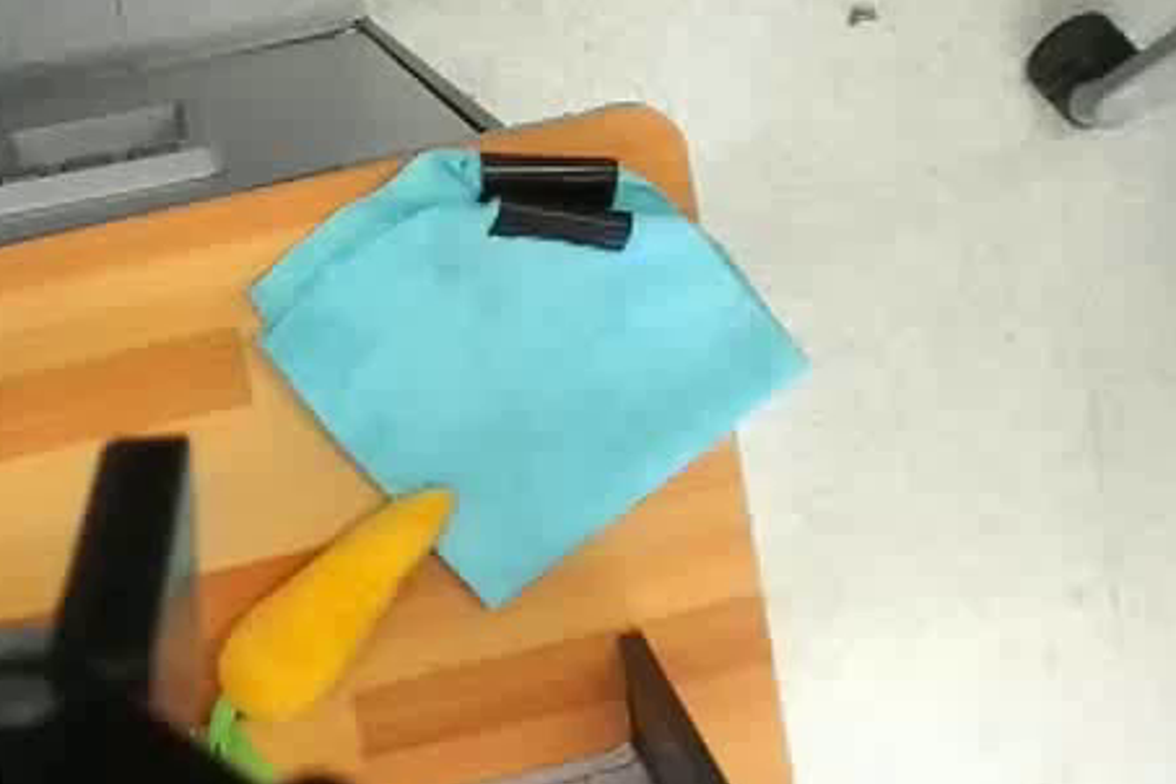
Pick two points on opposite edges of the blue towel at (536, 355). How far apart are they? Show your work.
Real span ~ 15.0 cm
Opposite edges: (389, 181), (651, 491)
Span in the image = sqrt((651 - 389)**2 + (491 - 181)**2) = 406 px
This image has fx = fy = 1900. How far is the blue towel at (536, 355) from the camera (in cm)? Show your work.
Depth = focal length * real span / span in the image = 1900 * 15.0 / 406 = 70.2 cm
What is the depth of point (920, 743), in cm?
140.5
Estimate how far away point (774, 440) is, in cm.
134.0
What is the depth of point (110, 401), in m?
0.691
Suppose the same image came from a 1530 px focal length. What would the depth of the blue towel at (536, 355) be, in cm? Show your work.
Depth = focal length * real span / span in the image = 1530 * 15.0 / 406 = 56.5 cm
